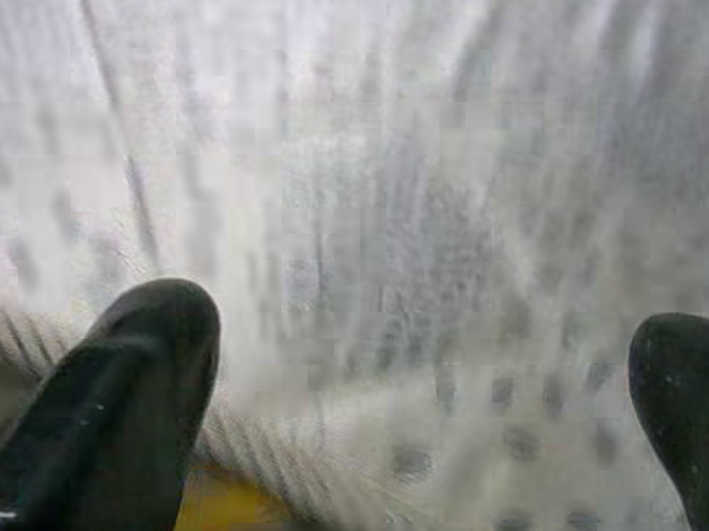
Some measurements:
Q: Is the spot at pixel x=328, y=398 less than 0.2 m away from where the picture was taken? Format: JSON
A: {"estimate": true}
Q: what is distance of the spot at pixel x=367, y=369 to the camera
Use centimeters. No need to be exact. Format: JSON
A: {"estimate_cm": 16}
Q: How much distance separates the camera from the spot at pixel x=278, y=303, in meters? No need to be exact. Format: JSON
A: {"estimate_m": 0.17}
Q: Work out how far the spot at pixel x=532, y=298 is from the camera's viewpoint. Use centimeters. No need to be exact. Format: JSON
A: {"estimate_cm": 19}
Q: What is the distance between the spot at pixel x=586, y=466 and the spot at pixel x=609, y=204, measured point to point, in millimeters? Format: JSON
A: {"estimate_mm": 98}
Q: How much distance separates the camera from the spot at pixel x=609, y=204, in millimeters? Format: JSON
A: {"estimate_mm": 219}
